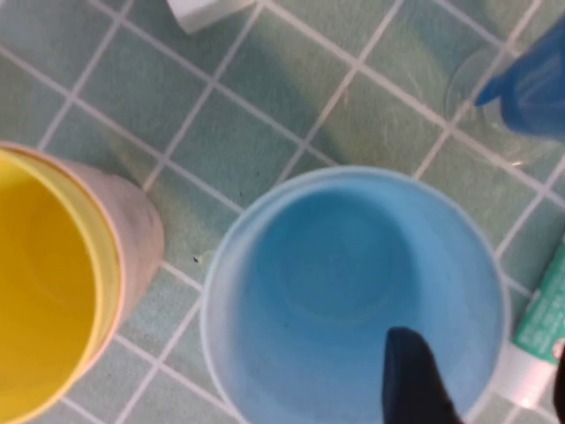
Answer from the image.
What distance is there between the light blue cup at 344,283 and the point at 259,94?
3.5 in
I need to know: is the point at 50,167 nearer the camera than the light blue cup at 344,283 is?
Yes
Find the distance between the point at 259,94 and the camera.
8.9 in
